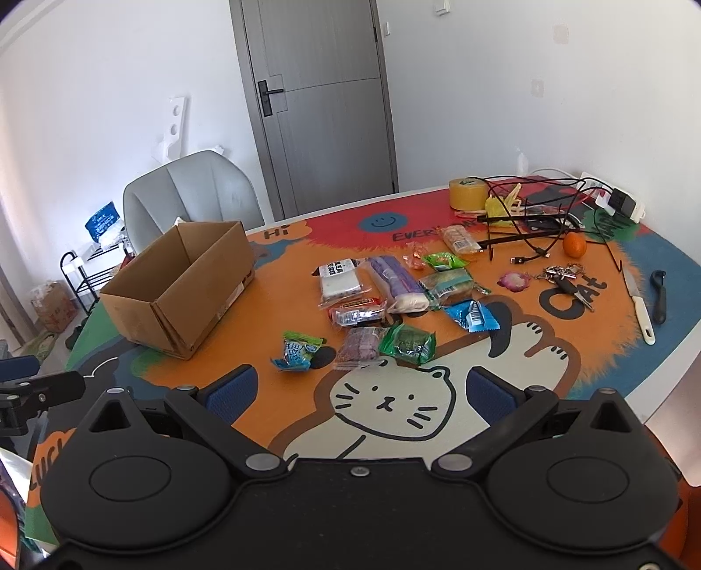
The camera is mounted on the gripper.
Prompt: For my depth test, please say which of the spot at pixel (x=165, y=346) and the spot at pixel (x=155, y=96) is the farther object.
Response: spot at pixel (x=155, y=96)

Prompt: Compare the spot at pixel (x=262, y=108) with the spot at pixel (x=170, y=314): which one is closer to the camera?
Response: spot at pixel (x=170, y=314)

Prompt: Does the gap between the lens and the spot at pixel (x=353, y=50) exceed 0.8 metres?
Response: Yep.

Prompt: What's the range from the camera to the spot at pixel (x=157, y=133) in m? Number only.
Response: 1.57

